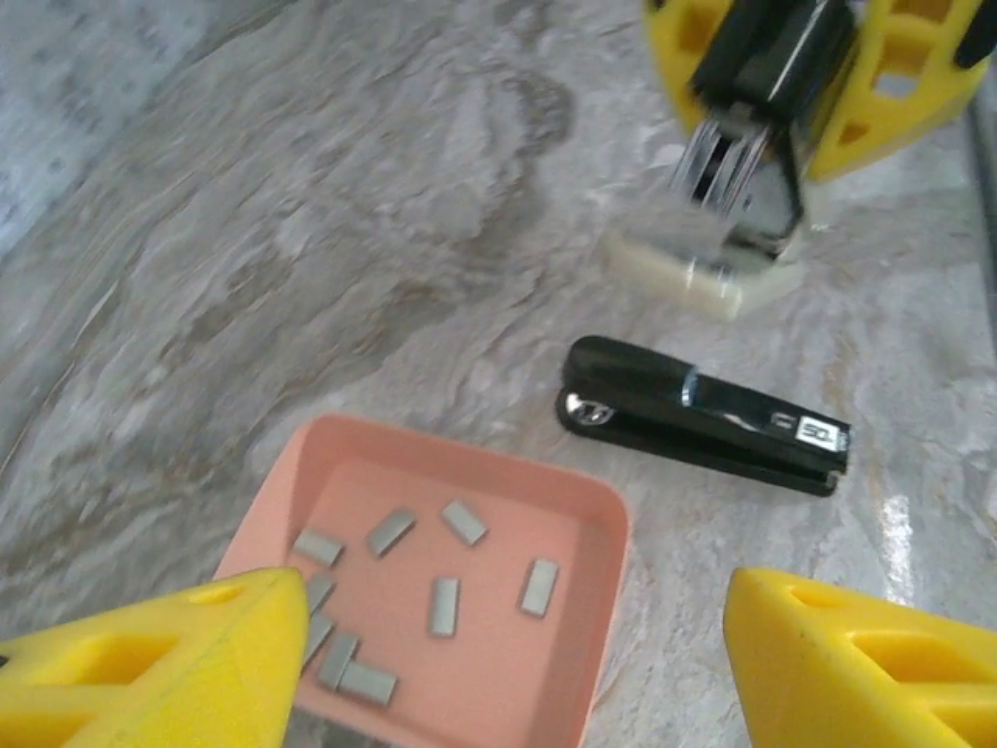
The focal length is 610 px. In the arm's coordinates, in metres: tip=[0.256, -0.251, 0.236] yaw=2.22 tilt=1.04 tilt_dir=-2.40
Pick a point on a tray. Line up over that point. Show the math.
Tray: pixel (469, 458)
Spot straight below the gripper: (584, 710)
Offset right in the image ~ -0.051 m
Offset up in the image ~ 0.115 m
Image right, in the arm's axes = (cos(yaw), sin(yaw)) = (cos(2.22), sin(2.22)) = (-0.605, 0.797)
Image up, in the arm's axes = (-sin(yaw), cos(yaw)) = (-0.797, -0.605)
Move = offset right * image right + offset up * image up = -0.051 * (-0.605, 0.797) + 0.115 * (-0.797, -0.605) = (-0.061, -0.110) m
Goal = tip + move = (0.256, -0.251) + (-0.061, -0.110) = (0.195, -0.361) m
Length of the move = sqrt((-0.061)**2 + (-0.110)**2) = 0.126 m
Already lined up (within 0.02 m)? 0.126 >= 0.02, so no
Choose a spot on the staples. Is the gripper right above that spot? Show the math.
Staples: pixel (444, 599)
Spot straight below the gripper: (584, 710)
Offset right in the image ~ -0.067 m
Offset up in the image ~ 0.052 m
Image right, in the arm's axes = (cos(yaw), sin(yaw)) = (cos(2.22), sin(2.22)) = (-0.605, 0.797)
Image up, in the arm's axes = (-sin(yaw), cos(yaw)) = (-0.797, -0.605)
Move = offset right * image right + offset up * image up = -0.067 * (-0.605, 0.797) + 0.052 * (-0.797, -0.605) = (-0.001, -0.085) m
Goal = tip + move = (0.256, -0.251) + (-0.001, -0.085) = (0.255, -0.336) m
Length of the move = sqrt((-0.001)**2 + (-0.085)**2) = 0.085 m
Lined up (within 0.02 m)? 0.085 >= 0.02, so no
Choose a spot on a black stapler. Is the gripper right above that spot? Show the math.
Black stapler: pixel (701, 418)
Spot straight below the gripper: (584, 710)
Offset right in the image ~ 0.066 m
Offset up in the image ~ 0.125 m
Image right, in the arm's axes = (cos(yaw), sin(yaw)) = (cos(2.22), sin(2.22)) = (-0.605, 0.797)
Image up, in the arm's axes = (-sin(yaw), cos(yaw)) = (-0.797, -0.605)
Move = offset right * image right + offset up * image up = 0.066 * (-0.605, 0.797) + 0.125 * (-0.797, -0.605) = (-0.140, -0.023) m
Goal = tip + move = (0.256, -0.251) + (-0.140, -0.023) = (0.116, -0.274) m
Length of the move = sqrt((-0.140)**2 + (-0.023)**2) = 0.142 m
Lined up (within 0.02 m)? 0.142 >= 0.02, so no
